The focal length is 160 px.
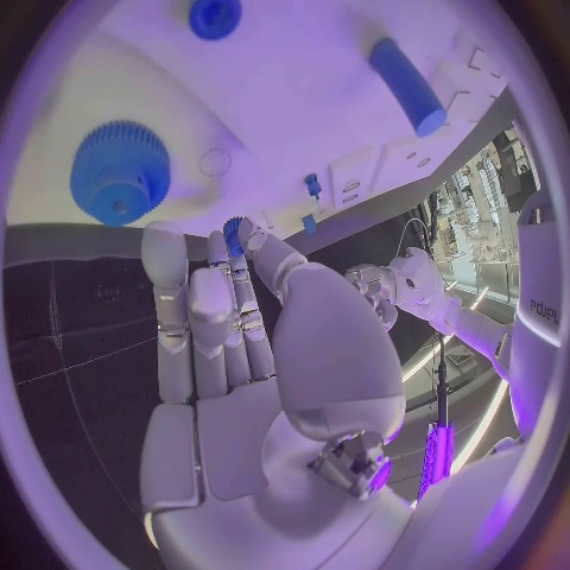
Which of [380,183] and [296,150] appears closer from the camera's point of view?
[296,150]

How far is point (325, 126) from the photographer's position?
3.53 inches

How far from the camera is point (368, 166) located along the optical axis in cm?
14.9

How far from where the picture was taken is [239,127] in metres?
0.066

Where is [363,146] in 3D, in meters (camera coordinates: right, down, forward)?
(0.082, -0.107, 0.121)

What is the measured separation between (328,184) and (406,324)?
1.404m

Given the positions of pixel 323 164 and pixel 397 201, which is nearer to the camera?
pixel 323 164

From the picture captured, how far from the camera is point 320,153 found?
4.79 inches

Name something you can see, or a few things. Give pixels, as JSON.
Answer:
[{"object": "larger blue gear", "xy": [118, 172]}]

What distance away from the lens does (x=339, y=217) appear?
338 millimetres

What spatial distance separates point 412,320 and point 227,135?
157.0cm

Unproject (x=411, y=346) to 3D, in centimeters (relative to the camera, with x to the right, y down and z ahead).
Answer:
(118.4, 44.3, 111.3)

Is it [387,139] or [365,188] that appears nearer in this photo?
[387,139]

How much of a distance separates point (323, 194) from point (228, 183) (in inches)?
5.28

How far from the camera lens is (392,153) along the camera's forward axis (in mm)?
127

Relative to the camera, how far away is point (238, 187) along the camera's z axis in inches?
5.17

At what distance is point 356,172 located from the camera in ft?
0.506

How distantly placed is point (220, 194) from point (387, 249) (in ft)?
2.478
